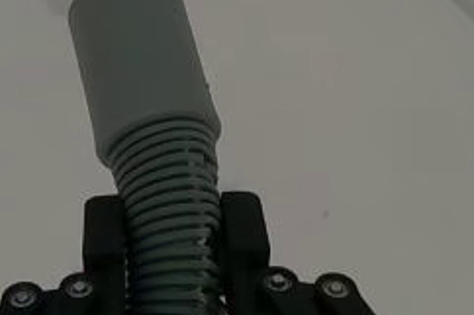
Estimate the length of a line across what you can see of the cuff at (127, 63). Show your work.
True span ≈ 2.6 cm
Endpoints: (81, 74), (194, 49)
Apparent span = sqrt((194 - 81)^2 + (74 - 49)^2) = 116 px
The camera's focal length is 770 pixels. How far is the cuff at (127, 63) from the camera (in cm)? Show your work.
Depth = focal length * true span / apparent span = 770 * 2.6 / 116 = 17.3 cm
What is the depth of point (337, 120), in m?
0.30
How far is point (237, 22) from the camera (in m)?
0.33
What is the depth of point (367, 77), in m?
0.32
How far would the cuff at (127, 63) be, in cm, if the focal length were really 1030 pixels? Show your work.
Depth = focal length * true span / apparent span = 1030 * 2.6 / 116 = 23.1 cm
